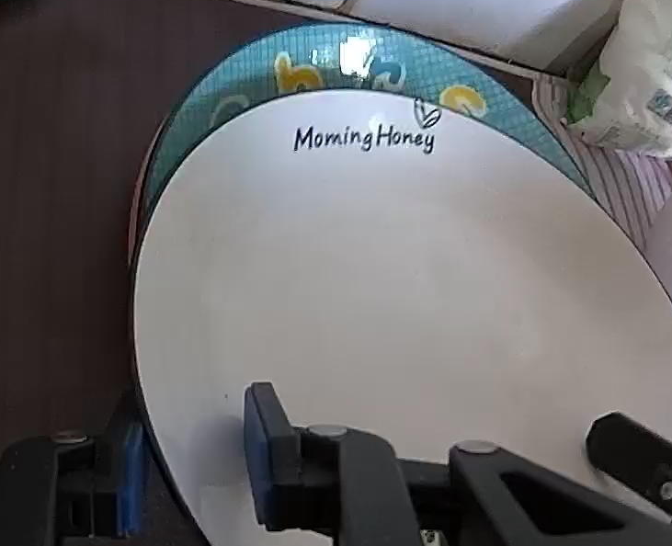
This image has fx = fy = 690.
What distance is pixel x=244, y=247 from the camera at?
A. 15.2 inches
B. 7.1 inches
B
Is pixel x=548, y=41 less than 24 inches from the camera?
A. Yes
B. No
A
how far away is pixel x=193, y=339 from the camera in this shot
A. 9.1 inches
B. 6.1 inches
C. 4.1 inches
B
